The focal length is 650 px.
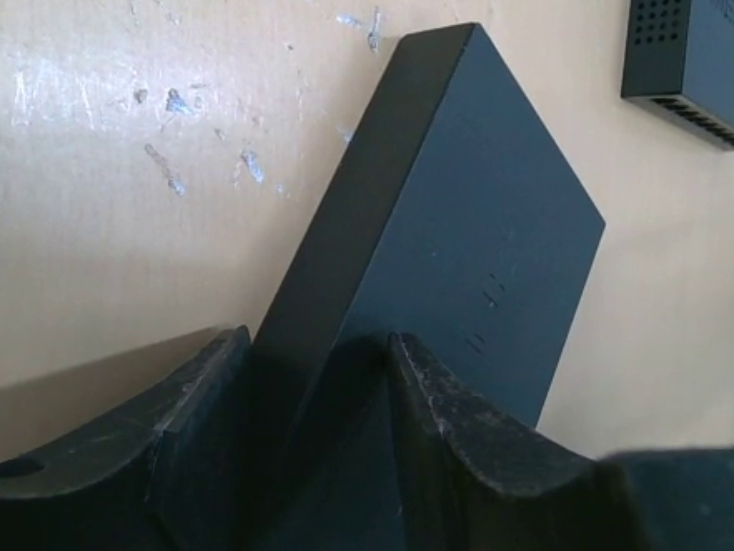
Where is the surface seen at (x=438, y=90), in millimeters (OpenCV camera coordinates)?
(18, -46, 163)

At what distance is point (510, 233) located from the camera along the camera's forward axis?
191mm

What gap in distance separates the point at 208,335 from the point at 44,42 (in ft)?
0.22

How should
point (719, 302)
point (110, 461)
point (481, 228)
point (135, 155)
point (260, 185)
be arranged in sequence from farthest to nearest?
point (719, 302), point (481, 228), point (260, 185), point (135, 155), point (110, 461)

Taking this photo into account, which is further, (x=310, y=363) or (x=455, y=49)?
(x=455, y=49)

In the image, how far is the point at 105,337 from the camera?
0.13m

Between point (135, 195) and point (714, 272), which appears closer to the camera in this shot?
point (135, 195)

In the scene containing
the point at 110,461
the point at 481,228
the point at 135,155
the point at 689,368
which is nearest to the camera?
the point at 110,461

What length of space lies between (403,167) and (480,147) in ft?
0.10

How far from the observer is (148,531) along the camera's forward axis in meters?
0.07

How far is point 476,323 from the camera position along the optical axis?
0.18 meters

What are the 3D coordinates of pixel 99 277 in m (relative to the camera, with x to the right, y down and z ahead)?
(-0.052, 0.000, 0.125)

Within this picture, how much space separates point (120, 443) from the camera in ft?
0.27

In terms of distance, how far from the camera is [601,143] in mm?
275

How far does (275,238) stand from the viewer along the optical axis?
0.15 metres

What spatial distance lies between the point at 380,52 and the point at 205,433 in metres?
0.12

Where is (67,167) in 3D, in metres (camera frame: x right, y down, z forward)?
(-0.055, -0.020, 0.118)

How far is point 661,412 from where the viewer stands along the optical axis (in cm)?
36.7

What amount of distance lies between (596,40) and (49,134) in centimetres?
22.1

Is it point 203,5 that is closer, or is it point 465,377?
point 203,5

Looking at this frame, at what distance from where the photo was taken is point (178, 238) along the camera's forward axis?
0.14 metres

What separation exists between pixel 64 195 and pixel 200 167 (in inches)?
1.18
